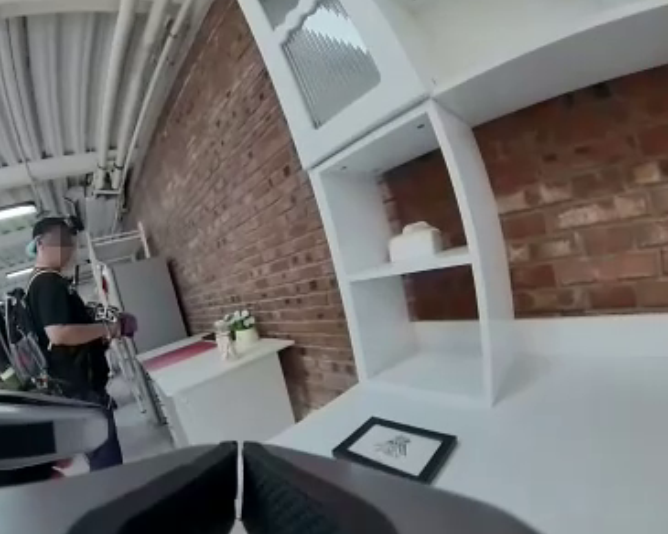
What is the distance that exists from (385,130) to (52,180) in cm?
376.5

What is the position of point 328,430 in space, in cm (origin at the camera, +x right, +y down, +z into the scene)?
(0.5, 29.9, 46.8)

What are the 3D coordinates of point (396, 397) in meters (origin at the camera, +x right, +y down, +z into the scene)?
(0.139, 0.260, 0.549)

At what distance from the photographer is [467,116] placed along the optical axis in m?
0.540

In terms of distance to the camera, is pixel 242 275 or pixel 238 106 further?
pixel 242 275

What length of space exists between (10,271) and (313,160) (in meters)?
5.226

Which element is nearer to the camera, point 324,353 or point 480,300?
point 480,300

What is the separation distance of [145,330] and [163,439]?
0.954 metres

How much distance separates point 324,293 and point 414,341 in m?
0.427

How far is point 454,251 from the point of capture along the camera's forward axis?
1.838 feet

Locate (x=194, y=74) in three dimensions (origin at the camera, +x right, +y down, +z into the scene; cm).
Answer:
(-73.6, -120.5, 138.3)

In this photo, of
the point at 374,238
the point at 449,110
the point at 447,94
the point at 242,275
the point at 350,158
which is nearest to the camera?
the point at 447,94

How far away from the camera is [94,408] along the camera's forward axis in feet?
0.352

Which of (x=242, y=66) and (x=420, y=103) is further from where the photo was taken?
(x=242, y=66)

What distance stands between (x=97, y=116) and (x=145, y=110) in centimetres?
80.5

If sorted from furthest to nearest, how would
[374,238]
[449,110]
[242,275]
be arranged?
[242,275] > [374,238] > [449,110]

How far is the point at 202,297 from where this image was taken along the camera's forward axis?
1915mm

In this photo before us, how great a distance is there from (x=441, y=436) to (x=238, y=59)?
1.558 m

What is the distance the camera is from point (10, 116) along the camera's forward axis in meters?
1.123

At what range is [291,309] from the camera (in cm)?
126.0

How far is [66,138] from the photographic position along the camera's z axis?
1.810m

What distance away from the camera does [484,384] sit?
45.6 centimetres

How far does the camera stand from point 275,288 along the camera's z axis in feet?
4.285
